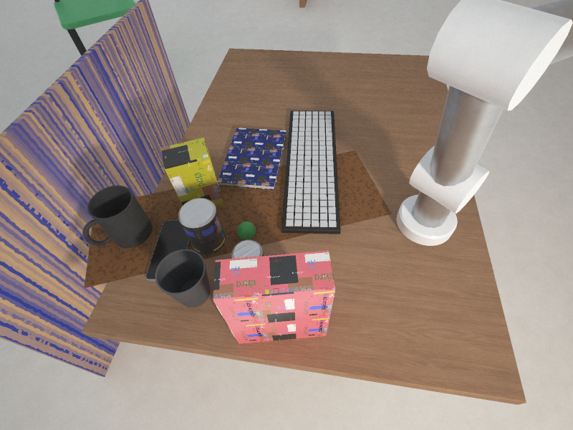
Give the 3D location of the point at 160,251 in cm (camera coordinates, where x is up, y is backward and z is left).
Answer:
(-7.8, -69.4, 27.2)

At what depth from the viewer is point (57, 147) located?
837mm

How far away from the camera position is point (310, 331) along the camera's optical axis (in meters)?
0.553

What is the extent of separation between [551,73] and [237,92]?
2258mm

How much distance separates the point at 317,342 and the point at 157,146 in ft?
3.506

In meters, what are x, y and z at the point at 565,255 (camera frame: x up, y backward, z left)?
(-0.168, -1.332, -1.159)

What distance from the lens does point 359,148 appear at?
87.4cm

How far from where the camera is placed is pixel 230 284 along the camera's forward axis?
1.393 feet

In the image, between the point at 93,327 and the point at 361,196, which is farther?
the point at 361,196

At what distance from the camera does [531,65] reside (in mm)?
303

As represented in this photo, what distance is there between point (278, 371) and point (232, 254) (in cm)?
74.6

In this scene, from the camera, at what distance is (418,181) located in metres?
0.599

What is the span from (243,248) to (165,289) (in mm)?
162

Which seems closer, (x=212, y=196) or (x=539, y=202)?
(x=212, y=196)

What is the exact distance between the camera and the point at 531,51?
30.2cm

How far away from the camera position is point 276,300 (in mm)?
432

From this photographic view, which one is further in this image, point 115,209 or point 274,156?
point 274,156

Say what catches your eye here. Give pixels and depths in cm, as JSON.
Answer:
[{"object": "cup", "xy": [184, 277], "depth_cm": 64.1}, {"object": "mug", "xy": [120, 225], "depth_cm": 64.9}, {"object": "box", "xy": [275, 295], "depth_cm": 41.8}]
